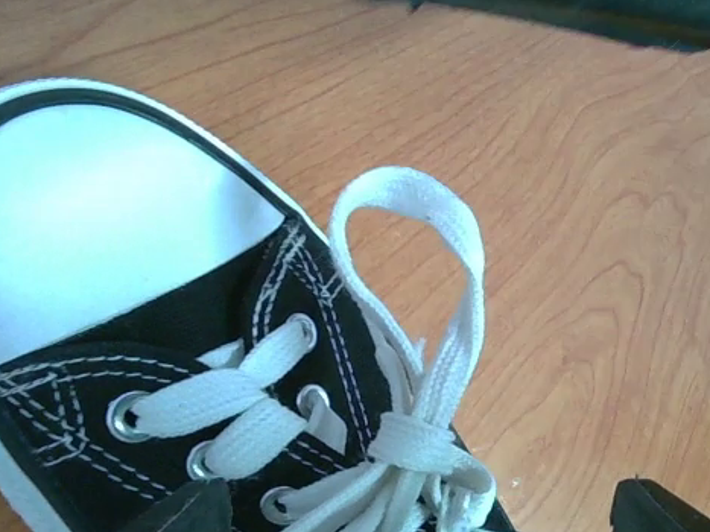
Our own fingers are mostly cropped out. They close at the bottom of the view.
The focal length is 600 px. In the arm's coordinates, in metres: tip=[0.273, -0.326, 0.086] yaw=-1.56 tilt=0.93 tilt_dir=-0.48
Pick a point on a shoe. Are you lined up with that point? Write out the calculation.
Shoe: pixel (155, 327)
Spot straight below the gripper: (370, 519)
Offset right in the image ~ -0.040 m
Offset up in the image ~ 0.034 m
Image right, in the arm's axes = (cos(yaw), sin(yaw)) = (cos(-1.56), sin(-1.56)) = (0.011, -1.000)
Image up, in the arm's axes = (-sin(yaw), cos(yaw)) = (1.000, 0.011)
Move = offset right * image right + offset up * image up = -0.040 * (0.011, -1.000) + 0.034 * (1.000, 0.011) = (0.034, 0.040) m
Goal = tip + move = (0.273, -0.326) + (0.034, 0.040) = (0.307, -0.286) m
Length of the move = sqrt(0.034**2 + 0.040**2) = 0.052 m
Lined up (within 0.02 m)? 0.052 >= 0.02, so no
